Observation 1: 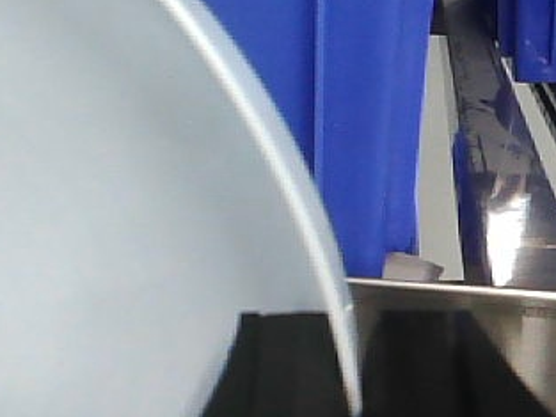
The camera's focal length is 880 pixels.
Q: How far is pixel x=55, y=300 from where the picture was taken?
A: approx. 14.8 cm
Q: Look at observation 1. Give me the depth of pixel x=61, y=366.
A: approx. 15.1 cm
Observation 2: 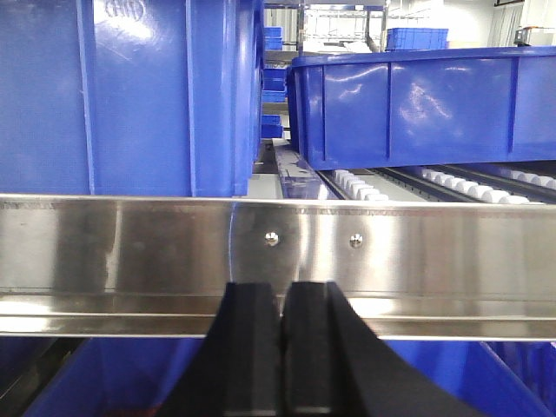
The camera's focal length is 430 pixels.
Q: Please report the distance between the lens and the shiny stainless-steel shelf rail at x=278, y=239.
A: approx. 28.6 cm
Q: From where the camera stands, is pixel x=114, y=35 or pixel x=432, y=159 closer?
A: pixel x=114, y=35
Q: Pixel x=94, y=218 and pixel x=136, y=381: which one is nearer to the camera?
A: pixel x=94, y=218
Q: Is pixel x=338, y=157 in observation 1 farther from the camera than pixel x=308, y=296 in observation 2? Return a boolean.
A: true
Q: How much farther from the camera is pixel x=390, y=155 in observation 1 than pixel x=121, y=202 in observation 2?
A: 4.2 cm
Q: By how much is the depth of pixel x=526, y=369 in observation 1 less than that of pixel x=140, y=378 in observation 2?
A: 51.2 cm
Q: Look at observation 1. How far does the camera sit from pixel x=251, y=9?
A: approx. 28.8 cm
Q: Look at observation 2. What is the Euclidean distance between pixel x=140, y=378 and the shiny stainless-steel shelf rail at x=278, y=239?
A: approx. 68.6 cm
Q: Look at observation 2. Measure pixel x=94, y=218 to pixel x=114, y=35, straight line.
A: approx. 11.7 cm
